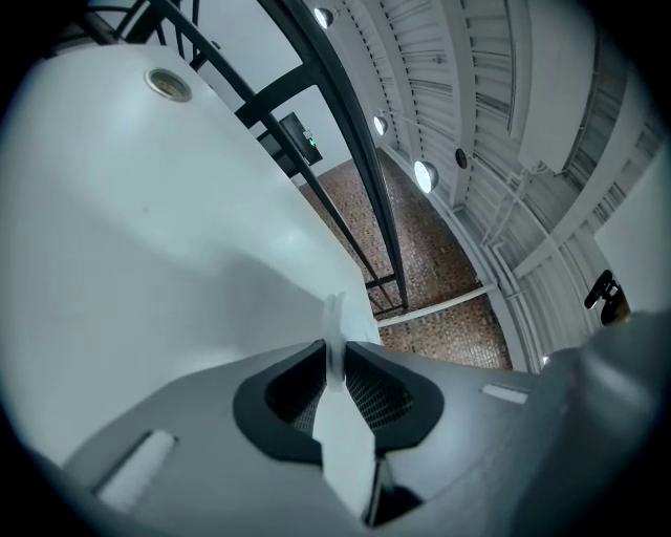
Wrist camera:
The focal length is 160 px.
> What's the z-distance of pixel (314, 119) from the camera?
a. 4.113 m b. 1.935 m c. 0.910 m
a.
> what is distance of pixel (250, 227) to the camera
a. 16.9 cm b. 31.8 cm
a.
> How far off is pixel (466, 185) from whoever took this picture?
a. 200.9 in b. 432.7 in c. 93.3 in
c.
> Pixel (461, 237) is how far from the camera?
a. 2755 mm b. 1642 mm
a.
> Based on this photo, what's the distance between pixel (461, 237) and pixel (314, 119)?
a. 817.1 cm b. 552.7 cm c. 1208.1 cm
b.
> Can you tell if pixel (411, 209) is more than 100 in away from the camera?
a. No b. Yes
b.
